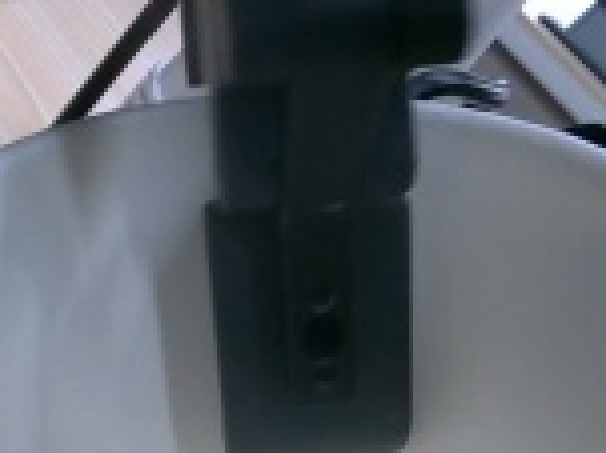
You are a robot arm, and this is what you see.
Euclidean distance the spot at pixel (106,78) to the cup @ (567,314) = 0.172 m
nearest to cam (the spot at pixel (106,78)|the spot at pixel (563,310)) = the spot at pixel (563,310)
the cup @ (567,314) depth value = 0.097 m
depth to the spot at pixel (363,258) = 0.083 m
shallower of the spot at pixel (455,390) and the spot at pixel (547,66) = the spot at pixel (455,390)
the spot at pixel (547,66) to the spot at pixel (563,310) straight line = 1.562 m
